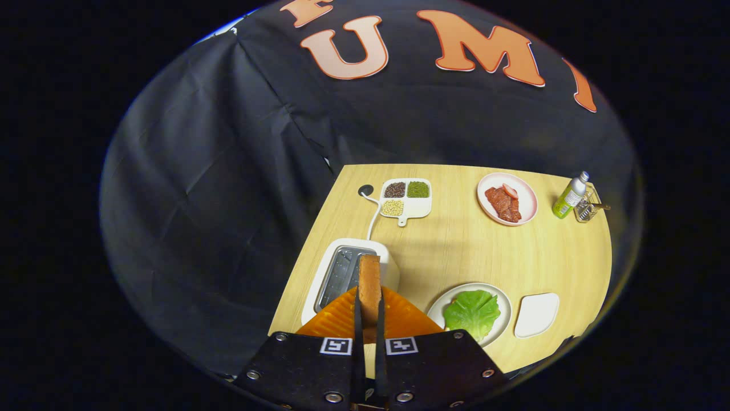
Query: Which object has the greater depth, the spot at pixel (501, 258) or the white toaster?
Result: The spot at pixel (501, 258).
Query: round plate visible? (Y/N)
Result: Y.
Query: depth from camera for the spot at pixel (457, 288)
Result: Approximately 33.9 centimeters.
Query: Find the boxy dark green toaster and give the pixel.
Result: Not in this picture.
Query: At which pixel can you see the wooden table, and how far away, in centimeters?
Result: (456, 245), 43.1 centimeters
Query: The spot at pixel (408, 306) and the spot at pixel (384, 100): which one is nearer to the camera?
Result: The spot at pixel (408, 306).
